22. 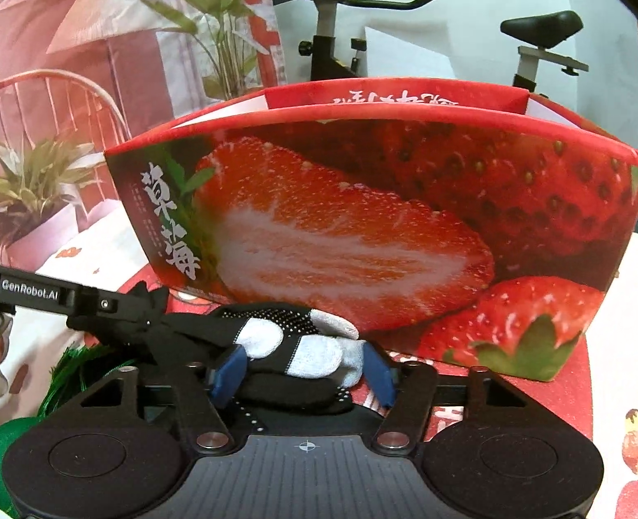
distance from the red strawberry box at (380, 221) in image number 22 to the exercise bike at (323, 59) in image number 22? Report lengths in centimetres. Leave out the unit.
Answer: 90.0
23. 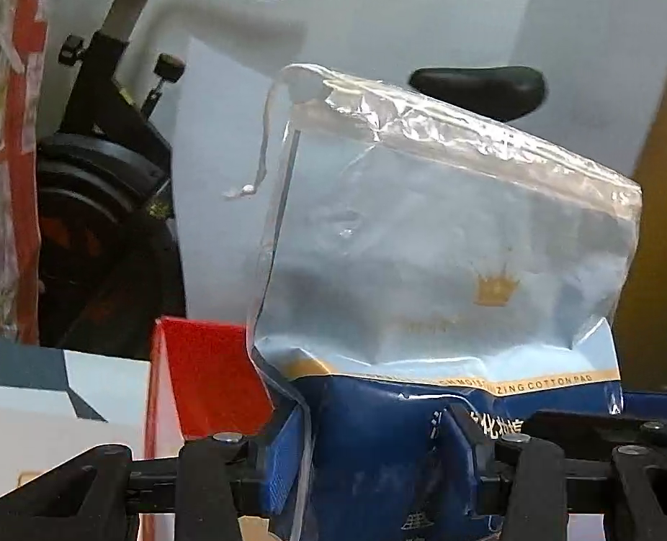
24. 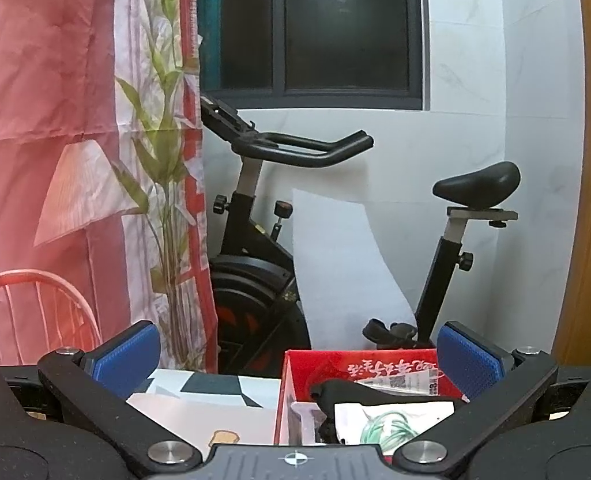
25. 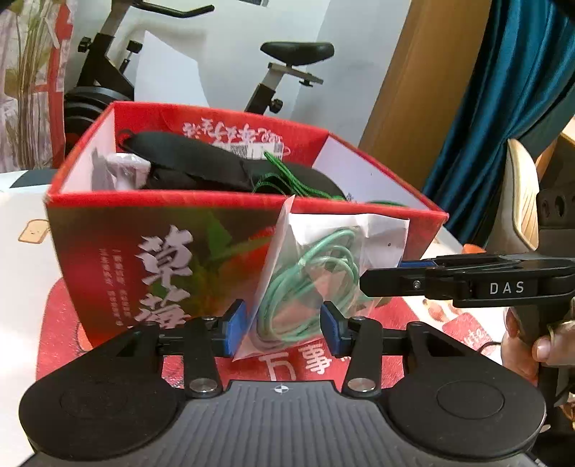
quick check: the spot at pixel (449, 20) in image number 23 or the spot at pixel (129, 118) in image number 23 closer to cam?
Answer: spot at pixel (129, 118) in image number 23
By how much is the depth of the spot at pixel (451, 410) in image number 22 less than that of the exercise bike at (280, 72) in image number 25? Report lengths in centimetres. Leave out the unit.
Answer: 64.1
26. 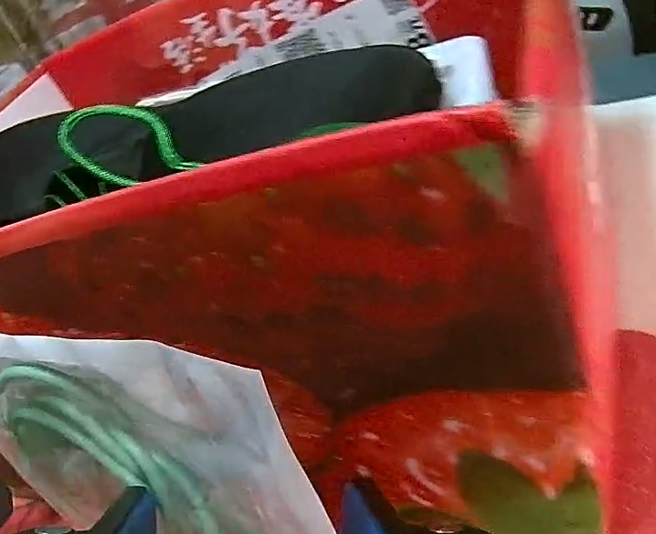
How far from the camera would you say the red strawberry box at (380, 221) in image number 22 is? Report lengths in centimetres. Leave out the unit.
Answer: 12.0
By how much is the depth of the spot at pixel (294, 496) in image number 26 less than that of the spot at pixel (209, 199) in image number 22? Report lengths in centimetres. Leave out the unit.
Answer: 3.0
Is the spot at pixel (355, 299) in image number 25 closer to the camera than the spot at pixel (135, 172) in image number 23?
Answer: Yes
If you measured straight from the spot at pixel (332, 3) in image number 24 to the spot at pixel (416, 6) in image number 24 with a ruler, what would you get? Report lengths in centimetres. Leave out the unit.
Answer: 30.4
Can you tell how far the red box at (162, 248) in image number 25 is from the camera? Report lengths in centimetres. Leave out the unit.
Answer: 12.2
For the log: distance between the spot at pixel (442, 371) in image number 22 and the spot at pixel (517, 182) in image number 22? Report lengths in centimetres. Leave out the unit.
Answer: 10.7
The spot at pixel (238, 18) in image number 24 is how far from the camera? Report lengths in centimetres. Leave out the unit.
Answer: 147.9
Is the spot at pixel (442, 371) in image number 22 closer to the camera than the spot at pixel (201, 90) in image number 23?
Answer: Yes
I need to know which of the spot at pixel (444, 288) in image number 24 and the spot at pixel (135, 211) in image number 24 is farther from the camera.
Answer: spot at pixel (444, 288) in image number 24
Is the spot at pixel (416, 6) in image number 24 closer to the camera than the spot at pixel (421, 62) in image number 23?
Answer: No
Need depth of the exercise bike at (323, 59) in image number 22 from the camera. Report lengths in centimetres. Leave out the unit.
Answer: 79.4
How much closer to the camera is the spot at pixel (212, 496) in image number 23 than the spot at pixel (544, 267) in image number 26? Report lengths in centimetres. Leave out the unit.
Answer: 2.9
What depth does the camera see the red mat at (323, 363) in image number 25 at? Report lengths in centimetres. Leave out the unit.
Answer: 21.2
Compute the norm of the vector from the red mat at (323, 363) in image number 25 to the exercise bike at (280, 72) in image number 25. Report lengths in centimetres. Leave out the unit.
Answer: 87.9
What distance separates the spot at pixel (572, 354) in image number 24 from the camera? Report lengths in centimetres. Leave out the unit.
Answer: 83.8
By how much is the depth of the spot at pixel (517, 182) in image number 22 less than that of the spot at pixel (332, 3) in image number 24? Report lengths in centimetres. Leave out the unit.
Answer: 130.6
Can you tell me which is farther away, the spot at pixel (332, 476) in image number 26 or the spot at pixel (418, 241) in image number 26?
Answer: spot at pixel (332, 476) in image number 26
